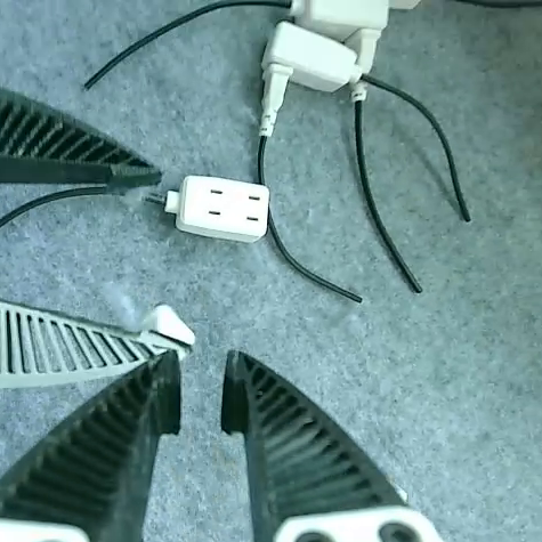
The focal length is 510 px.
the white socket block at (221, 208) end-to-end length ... 6 cm
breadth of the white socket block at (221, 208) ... 3 cm
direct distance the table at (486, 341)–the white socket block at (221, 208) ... 21 cm
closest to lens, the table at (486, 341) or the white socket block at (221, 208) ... the white socket block
